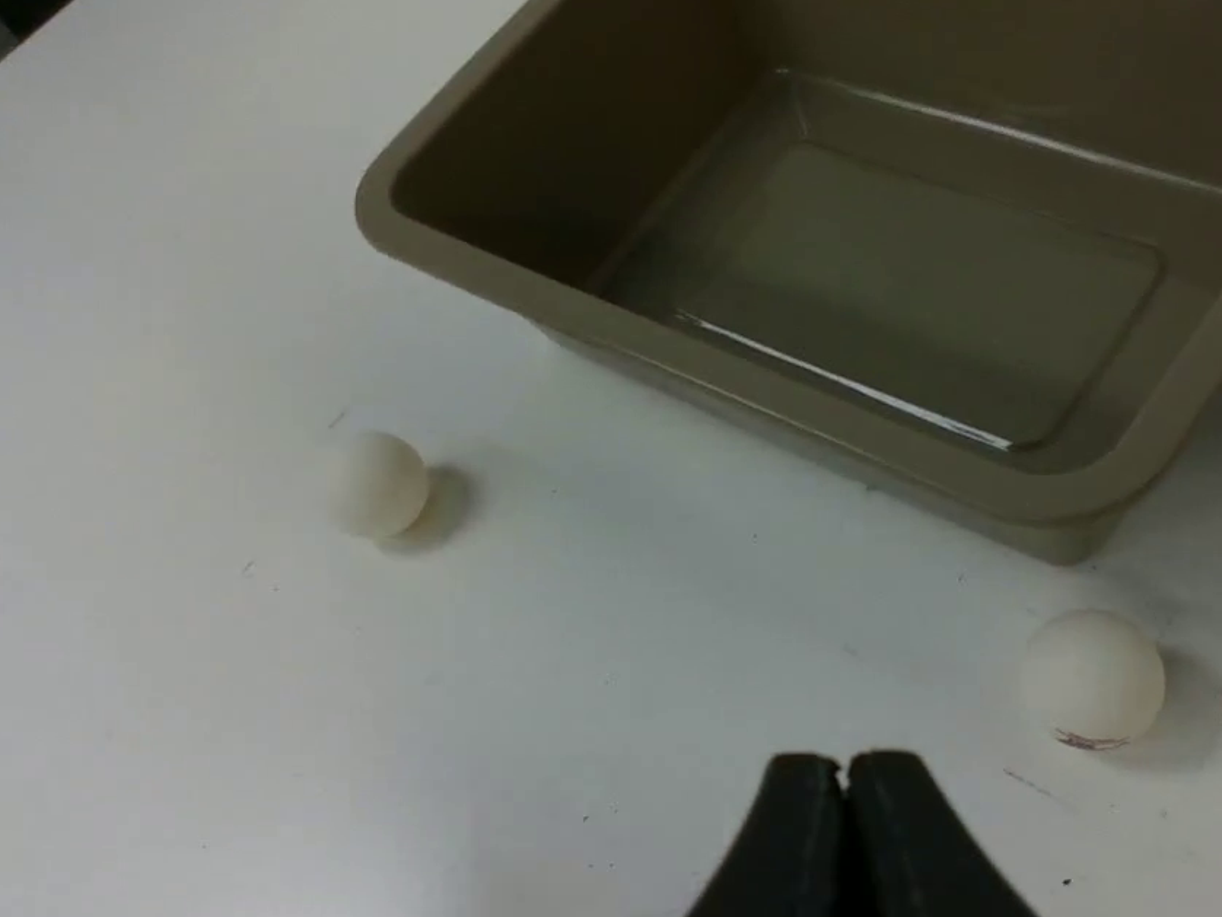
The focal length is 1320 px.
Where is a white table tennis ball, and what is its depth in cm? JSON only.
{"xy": [1091, 671], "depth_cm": 36.5}
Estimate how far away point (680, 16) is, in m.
0.543
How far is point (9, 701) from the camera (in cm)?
51.1
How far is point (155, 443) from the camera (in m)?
0.567
